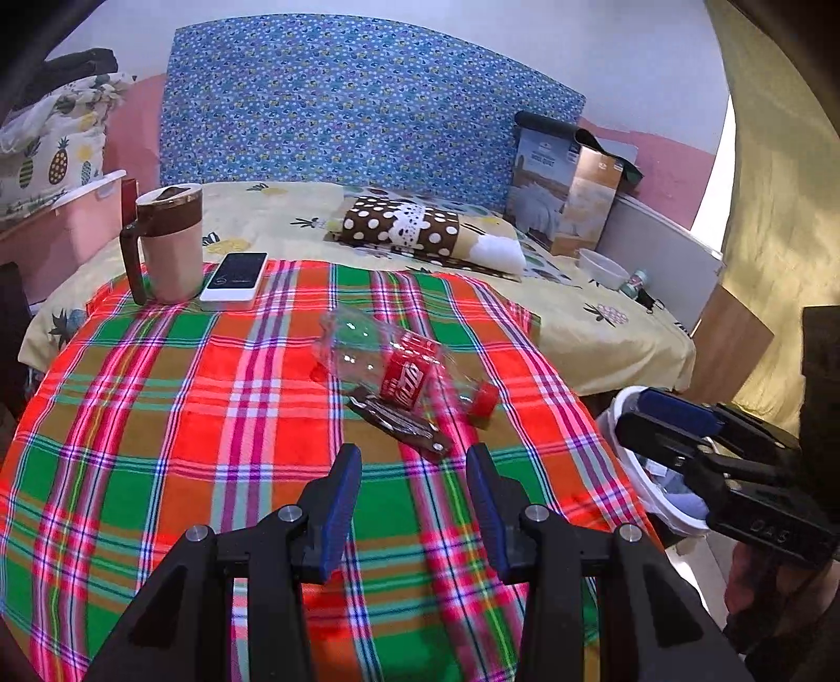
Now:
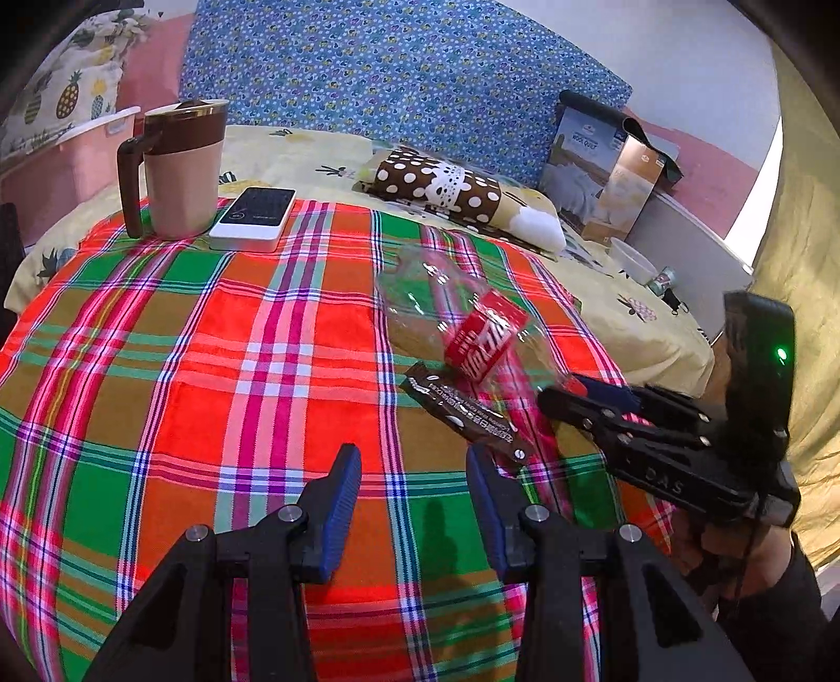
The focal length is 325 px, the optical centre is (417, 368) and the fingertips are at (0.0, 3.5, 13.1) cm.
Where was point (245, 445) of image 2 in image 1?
[234, 450]
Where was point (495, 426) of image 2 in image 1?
[419, 428]
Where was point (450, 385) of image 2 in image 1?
[384, 401]
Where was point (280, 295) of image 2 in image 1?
[256, 344]
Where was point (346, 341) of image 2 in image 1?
[305, 374]
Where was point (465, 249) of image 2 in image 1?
[410, 288]
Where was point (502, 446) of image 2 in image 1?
[426, 442]
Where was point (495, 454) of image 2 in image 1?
[421, 449]
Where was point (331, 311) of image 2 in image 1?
[294, 353]
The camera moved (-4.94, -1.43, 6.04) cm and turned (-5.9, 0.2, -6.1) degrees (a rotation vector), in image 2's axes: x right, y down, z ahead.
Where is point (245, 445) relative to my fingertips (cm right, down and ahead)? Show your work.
Same point in image 1: (234, 450)
Lens distortion: too large to triangulate
Estimated depth ≈ 14.0 cm
Right of the camera ≈ -8.4 cm
Down from the camera ≈ 3.8 cm
Offset = (right, down, depth) - fingertips = (-8.4, 3.8, 14.0) - (0.0, 3.5, 13.1) = (-8.4, 0.3, 0.9) cm
Would the fingertips close on that exact spot? no
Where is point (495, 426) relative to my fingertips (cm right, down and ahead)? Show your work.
Same point in image 1: (419, 428)
Lens distortion: small
With the camera's turn undone = (419, 428) rotated by (5.9, -0.2, 6.1) degrees = (413, 394)
Parallax in x = 413 - 495 = -82 px
Pixels from centre = 413 - 417 = -4 px
Depth = (focal length × move right - pixels from centre × move ahead) / parallax = (325 × (-4.94) - (-4) × 6.04) / (-82) = (-1605.5 - (-24.16)) / (-82) = -1581.34 / (-82) = 19.3 cm
Right of the camera ≈ 4.9 cm
Down from the camera ≈ 3.6 cm
Offset = (right, down, depth) - fingertips = (4.9, 3.6, 19.3) - (0.0, 3.5, 13.1) = (4.9, 0.1, 6.2) cm
Would the fingertips close on that exact spot? no
